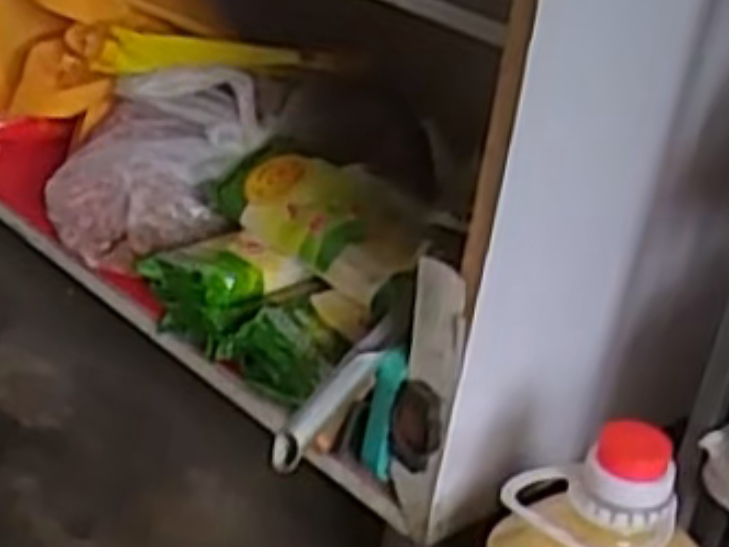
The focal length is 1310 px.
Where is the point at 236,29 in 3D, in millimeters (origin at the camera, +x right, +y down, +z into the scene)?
(-112, -210, 1147)

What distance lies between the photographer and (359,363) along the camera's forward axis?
31.40 inches

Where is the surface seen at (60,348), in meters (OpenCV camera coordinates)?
(-0.280, 0.068, 1.188)

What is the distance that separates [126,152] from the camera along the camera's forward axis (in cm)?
107.0

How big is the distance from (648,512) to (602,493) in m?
0.025

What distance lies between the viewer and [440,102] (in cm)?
106.7

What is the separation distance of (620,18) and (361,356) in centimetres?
24.2

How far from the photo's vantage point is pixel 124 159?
3.473 feet

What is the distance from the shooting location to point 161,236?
1045mm

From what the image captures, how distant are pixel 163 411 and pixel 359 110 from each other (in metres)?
0.311

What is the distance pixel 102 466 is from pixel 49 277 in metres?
0.264

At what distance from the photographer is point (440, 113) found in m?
1.082

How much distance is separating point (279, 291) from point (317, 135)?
0.852ft

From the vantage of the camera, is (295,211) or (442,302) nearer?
(442,302)

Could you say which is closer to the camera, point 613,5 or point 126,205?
point 613,5

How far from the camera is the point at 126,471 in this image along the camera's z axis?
102.2cm

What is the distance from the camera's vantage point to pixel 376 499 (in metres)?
0.840

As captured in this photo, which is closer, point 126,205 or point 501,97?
point 501,97

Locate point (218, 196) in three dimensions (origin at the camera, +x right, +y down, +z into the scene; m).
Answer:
(-0.115, -0.060, 1.034)

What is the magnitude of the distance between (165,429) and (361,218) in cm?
27.3

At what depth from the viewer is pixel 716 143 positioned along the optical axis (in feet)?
2.765
